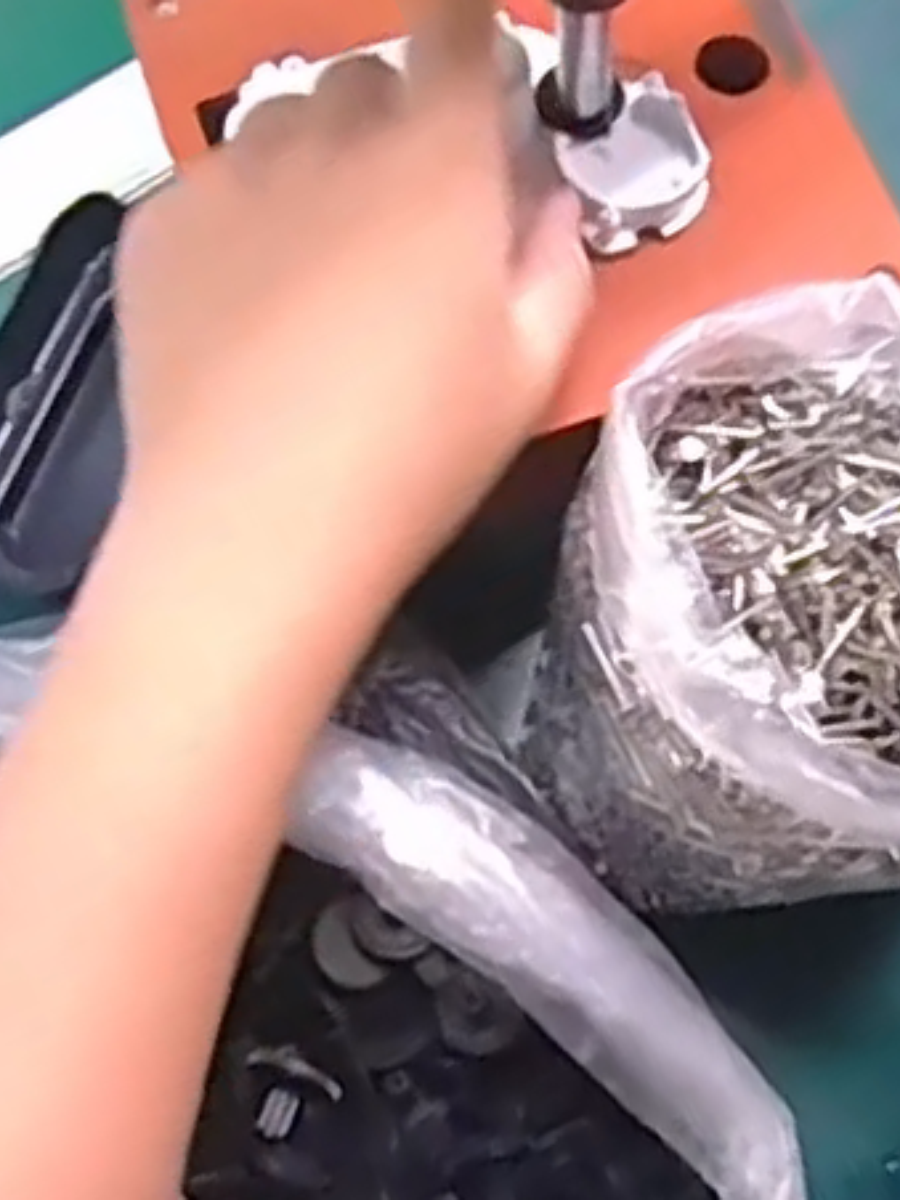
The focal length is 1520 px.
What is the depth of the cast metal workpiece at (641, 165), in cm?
34.3
